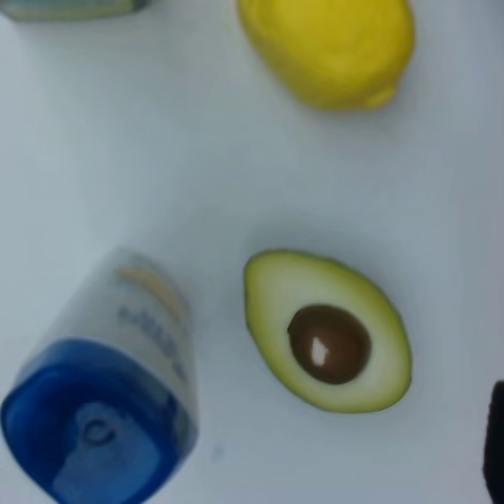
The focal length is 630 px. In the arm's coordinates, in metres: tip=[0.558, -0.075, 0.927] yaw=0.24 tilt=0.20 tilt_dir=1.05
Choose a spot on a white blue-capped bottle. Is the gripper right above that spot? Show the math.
White blue-capped bottle: pixel (99, 415)
Where the gripper would land: (172, 218)
Offset right in the image ≈ -0.030 m
Offset up in the image ≈ -0.015 m
Image right, in the arm's axes = (cos(yaw), sin(yaw)) = (cos(0.24), sin(0.24)) = (0.971, 0.238)
Image up, in the arm's axes = (-sin(yaw), cos(yaw)) = (-0.238, 0.971)
Move = offset right · image right + offset up · image up = -0.030 · (0.971, 0.238) + (-0.015) · (-0.238, 0.971) = (-0.026, -0.022) m
New position = tip + move = (0.558, -0.075) + (-0.026, -0.022) = (0.532, -0.097) m
Length of the move = √((-0.026)² + (-0.022)²) = 0.034 m
Lined up (within 0.02 m)? 0.034 ≥ 0.02, so no
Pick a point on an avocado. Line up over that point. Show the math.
Avocado: pixel (328, 331)
Where the gripper would land: (172, 218)
Offset right in the image ≈ 0.062 m
Offset up in the image ≈ -0.040 m
Image right, in the arm's axes = (cos(yaw), sin(yaw)) = (cos(0.24), sin(0.24)) = (0.971, 0.238)
Image up, in the arm's axes = (-sin(yaw), cos(yaw)) = (-0.238, 0.971)
Move = offset right · image right + offset up · image up = 0.062 · (0.971, 0.238) + (-0.040) · (-0.238, 0.971) = (0.070, -0.024) m
New position = tip + move = (0.558, -0.075) + (0.070, -0.024) = (0.628, -0.099) m
Length of the move = √(0.070² + (-0.024)²) = 0.074 m
Lined up before the move (within 0.02 m)? 0.074 ≥ 0.02, so no
